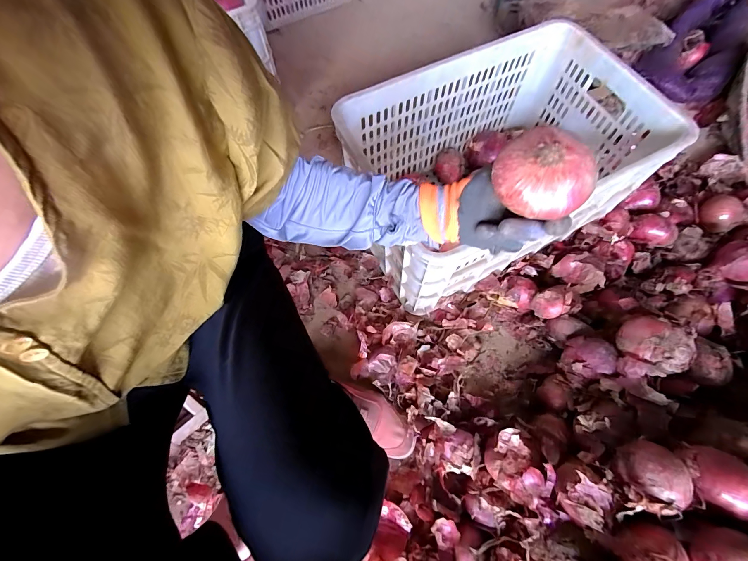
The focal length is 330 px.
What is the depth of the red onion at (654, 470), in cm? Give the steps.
Opposite edges: (616, 452), (694, 490)
Actual span ≈ 11.5 cm
Span in pixels = √((694 - 616)² + (490 - 452)²) = 87 px
Distance = focal length · actual span / span in pixels = 330 · 11.5 / 87 = 43.6 cm
